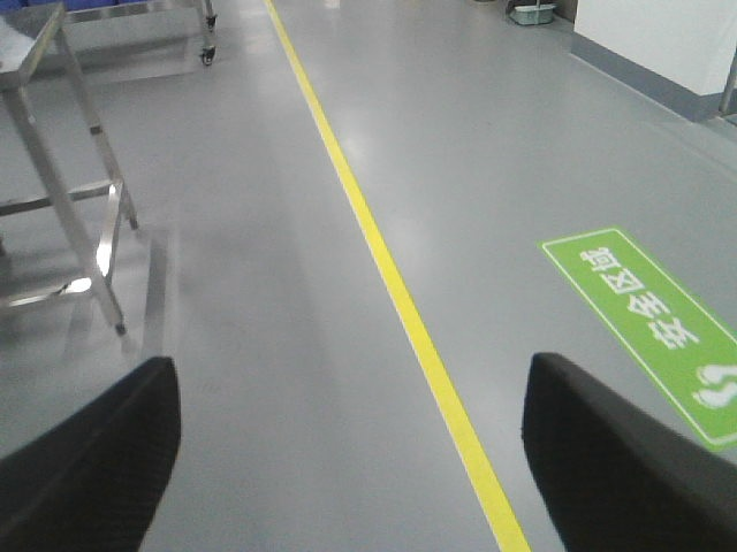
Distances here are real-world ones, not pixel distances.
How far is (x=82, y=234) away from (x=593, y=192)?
162.8 centimetres

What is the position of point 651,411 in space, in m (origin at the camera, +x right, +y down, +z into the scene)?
(0.661, 0.358, 1.283)

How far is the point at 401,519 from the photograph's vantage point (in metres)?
1.131

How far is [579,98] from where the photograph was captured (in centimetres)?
263.4

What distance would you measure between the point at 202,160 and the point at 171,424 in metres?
2.429

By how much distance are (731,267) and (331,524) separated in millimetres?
1332

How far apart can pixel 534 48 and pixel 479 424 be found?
2540 mm

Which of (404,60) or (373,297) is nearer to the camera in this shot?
(373,297)

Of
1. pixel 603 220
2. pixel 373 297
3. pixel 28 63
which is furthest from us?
pixel 603 220

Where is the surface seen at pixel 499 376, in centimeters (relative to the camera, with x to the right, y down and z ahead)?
(35.1, 30.6, 139.0)

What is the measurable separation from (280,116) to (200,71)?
90.6 cm

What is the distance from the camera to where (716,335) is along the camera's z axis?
144.5 cm

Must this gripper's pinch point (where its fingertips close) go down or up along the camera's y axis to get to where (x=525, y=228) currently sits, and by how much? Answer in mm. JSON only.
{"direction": "up", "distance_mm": 105}

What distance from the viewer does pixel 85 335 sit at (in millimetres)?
1628

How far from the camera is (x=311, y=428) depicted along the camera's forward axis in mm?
1314

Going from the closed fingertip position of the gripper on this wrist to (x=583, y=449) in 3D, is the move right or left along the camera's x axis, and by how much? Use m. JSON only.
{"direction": "right", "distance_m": 0.038}

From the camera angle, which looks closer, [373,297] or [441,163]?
[373,297]

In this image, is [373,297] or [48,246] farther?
[48,246]

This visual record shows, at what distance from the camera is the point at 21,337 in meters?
1.638

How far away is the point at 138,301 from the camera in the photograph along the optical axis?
1725mm

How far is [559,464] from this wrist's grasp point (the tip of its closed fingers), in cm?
4.1

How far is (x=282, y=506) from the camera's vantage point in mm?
1170

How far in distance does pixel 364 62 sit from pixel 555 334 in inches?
87.58

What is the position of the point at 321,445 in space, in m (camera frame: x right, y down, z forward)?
(-0.074, 0.436, 1.278)

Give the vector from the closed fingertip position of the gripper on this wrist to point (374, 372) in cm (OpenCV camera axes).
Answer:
(4.9, 27.5, 131.3)

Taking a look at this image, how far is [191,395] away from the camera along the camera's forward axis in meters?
1.422

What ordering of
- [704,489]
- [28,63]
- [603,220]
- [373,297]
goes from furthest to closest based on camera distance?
1. [603,220]
2. [373,297]
3. [28,63]
4. [704,489]
